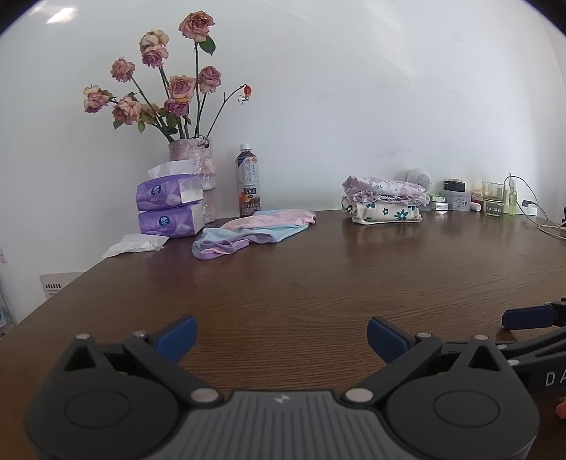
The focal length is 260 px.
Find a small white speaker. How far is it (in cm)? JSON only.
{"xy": [417, 176], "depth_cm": 71.2}
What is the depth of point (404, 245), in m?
0.421
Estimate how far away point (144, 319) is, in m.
0.247
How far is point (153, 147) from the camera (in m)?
0.731
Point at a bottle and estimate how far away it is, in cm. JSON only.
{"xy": [246, 162], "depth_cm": 68.2}
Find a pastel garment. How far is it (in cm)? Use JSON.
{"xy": [217, 241], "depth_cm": 46.7}
